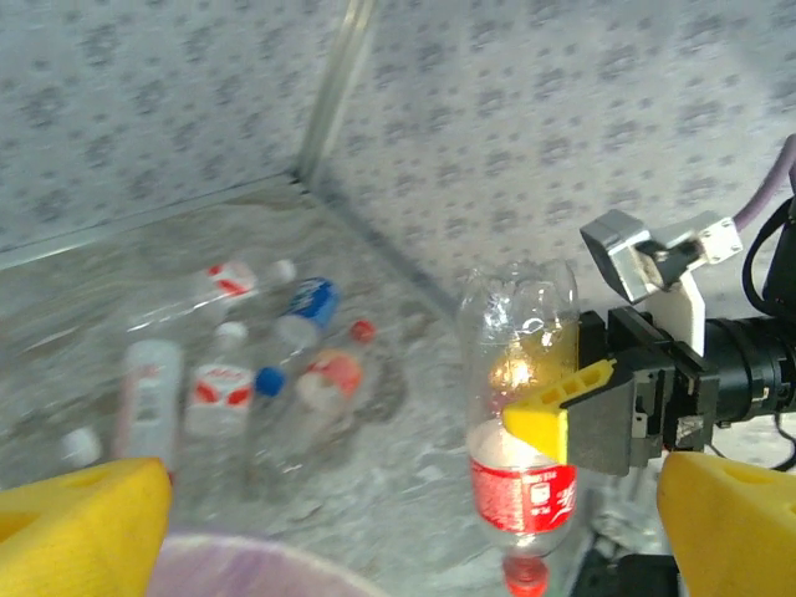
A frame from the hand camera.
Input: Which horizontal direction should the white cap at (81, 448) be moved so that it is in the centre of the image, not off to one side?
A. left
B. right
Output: B
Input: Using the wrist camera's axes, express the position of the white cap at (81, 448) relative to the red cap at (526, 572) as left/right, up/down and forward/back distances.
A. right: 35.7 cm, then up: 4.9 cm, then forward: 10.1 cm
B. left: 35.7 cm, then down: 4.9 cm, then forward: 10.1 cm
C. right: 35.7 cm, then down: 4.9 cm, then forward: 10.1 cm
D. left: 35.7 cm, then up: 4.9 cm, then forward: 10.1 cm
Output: D
